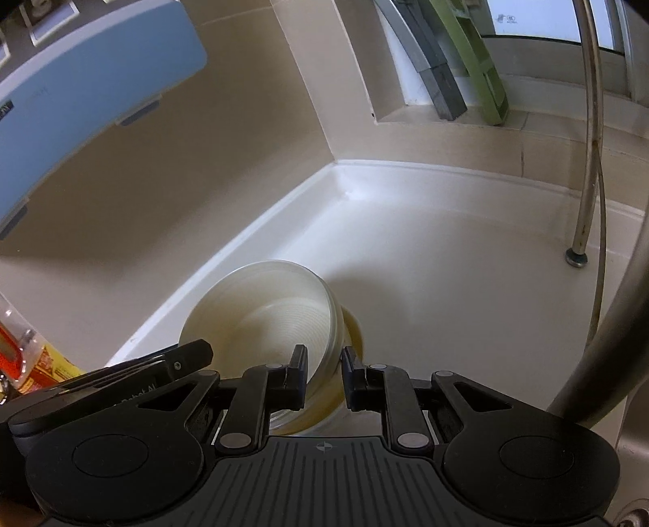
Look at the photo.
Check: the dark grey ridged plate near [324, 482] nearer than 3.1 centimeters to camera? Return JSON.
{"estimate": false}

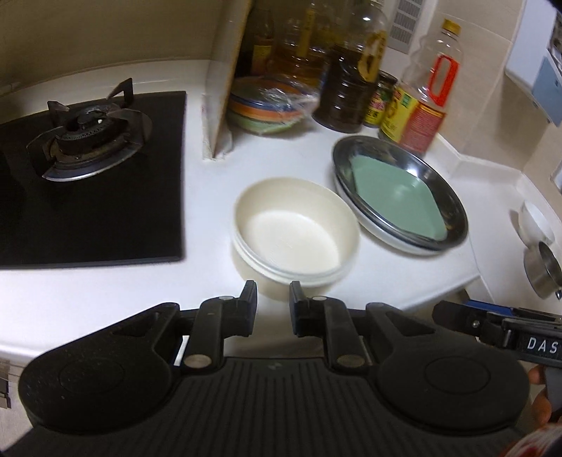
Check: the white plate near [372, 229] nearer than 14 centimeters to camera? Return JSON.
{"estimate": false}

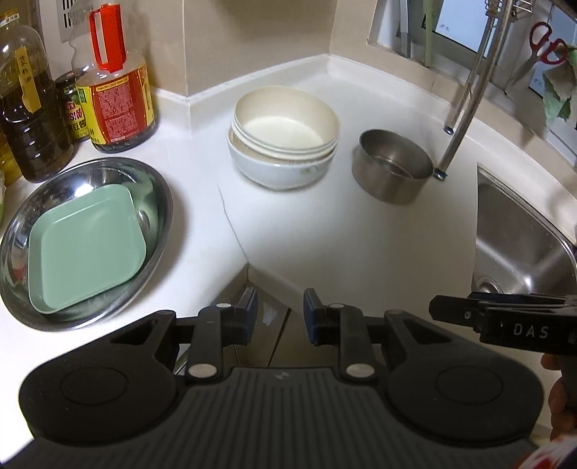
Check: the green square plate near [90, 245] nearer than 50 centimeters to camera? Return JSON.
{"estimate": true}

